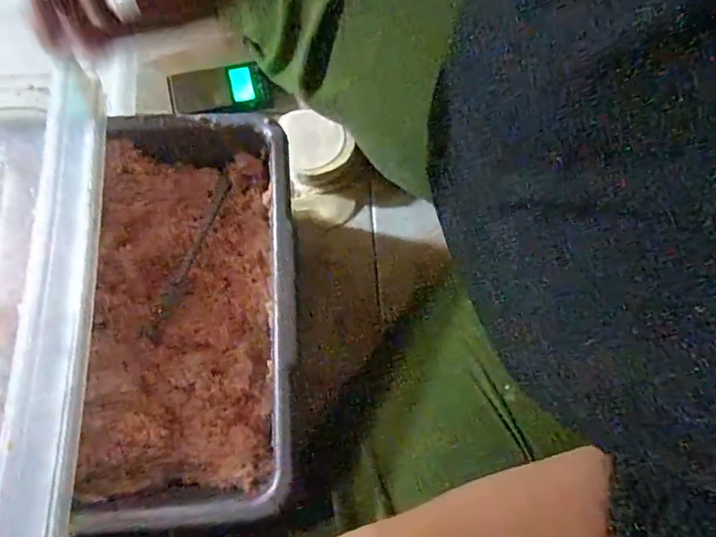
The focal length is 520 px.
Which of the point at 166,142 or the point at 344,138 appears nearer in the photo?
the point at 166,142

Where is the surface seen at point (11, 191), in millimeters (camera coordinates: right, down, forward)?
(-253, -56, 359)

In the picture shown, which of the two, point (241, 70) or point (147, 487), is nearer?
point (147, 487)

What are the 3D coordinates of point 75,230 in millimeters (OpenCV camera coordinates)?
(-203, -27, 356)

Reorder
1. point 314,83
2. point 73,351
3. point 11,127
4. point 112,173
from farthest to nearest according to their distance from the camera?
point 314,83
point 112,173
point 11,127
point 73,351

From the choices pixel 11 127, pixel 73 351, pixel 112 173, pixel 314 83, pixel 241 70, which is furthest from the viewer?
pixel 241 70

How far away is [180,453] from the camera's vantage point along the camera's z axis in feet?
1.25

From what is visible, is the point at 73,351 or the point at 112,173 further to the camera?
the point at 112,173

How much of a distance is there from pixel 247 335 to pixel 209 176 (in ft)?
0.47

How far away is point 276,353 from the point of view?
0.37 m

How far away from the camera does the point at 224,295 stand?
1.487 feet

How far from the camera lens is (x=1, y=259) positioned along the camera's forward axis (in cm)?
34.2

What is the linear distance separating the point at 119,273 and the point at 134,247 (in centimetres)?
2.6

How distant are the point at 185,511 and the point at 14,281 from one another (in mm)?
192

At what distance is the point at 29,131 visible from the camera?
0.38m

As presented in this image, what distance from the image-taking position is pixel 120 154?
418mm

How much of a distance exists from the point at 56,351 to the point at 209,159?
198mm

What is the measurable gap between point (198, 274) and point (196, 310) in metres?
0.03

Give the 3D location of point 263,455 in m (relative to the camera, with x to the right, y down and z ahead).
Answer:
(-0.075, 0.146, 0.400)

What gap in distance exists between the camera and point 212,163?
44.1 cm

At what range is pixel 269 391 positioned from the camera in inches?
16.61

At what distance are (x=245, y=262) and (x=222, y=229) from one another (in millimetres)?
37

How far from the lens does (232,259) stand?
457 mm
